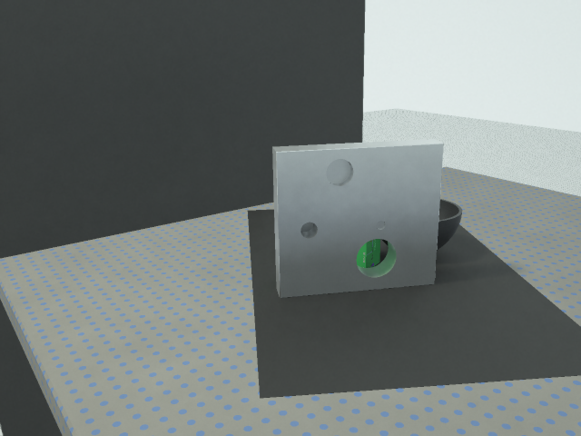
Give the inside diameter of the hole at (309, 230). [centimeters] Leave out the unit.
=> 1.5
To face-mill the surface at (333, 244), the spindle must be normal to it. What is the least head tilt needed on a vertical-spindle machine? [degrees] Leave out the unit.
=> 90
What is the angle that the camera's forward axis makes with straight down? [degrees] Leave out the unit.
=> 72
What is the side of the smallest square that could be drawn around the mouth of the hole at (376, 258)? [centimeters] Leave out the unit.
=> 3.7
